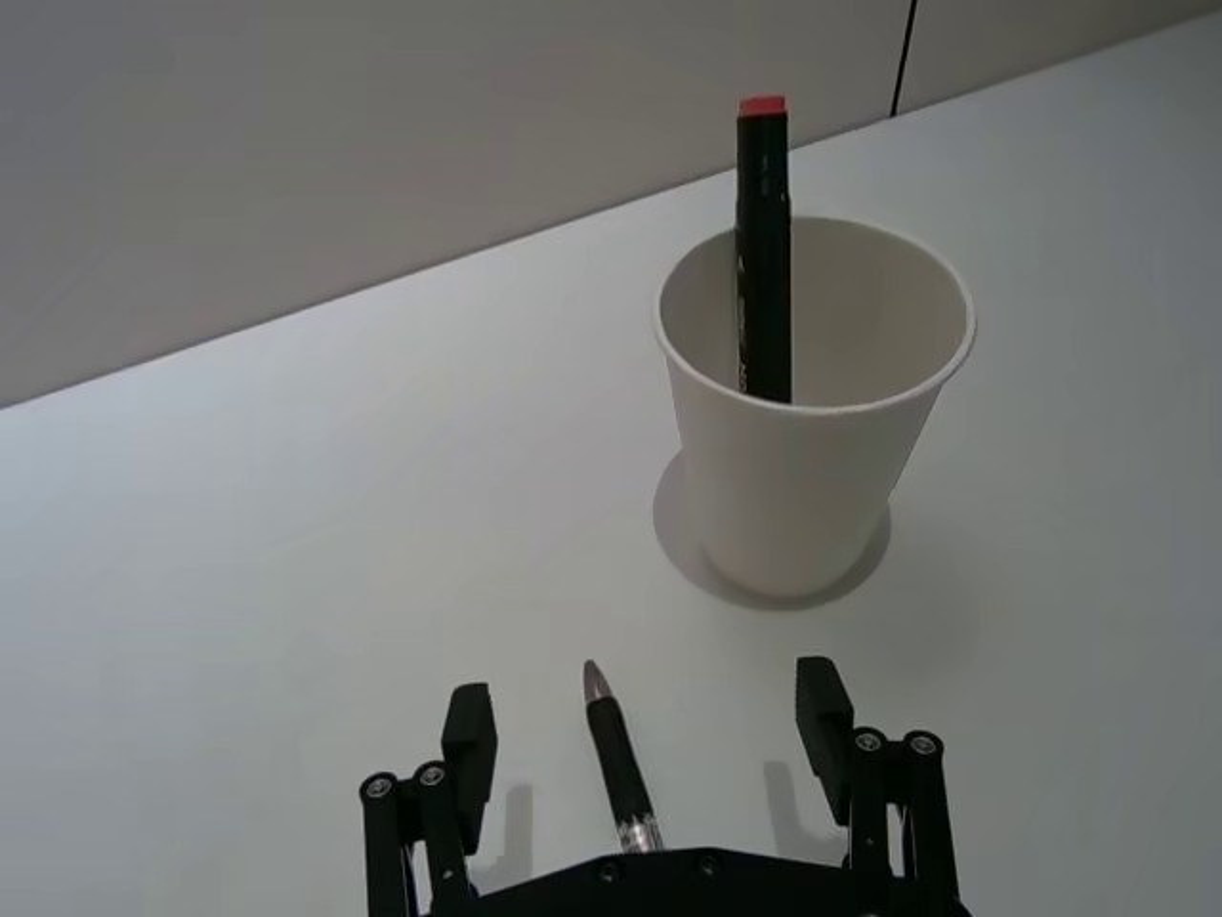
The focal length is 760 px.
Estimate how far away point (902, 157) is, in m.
0.472
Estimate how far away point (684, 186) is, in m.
0.470
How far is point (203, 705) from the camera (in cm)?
26.0
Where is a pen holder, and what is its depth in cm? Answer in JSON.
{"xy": [812, 449], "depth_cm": 19.9}
